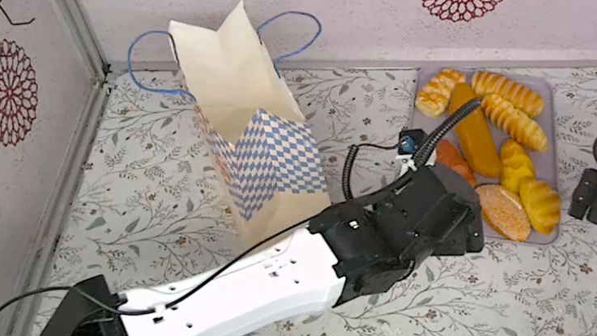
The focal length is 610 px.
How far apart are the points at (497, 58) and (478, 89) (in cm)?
16.1
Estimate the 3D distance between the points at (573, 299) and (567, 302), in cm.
1.1
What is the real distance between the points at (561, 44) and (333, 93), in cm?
49.0
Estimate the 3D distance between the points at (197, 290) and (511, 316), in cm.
58.5
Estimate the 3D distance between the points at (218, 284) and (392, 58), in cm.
85.6
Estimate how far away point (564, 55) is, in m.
1.280
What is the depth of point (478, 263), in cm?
96.9
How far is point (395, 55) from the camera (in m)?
1.275
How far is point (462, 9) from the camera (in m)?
1.196
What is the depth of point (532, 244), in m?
0.977
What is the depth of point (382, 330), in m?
0.893
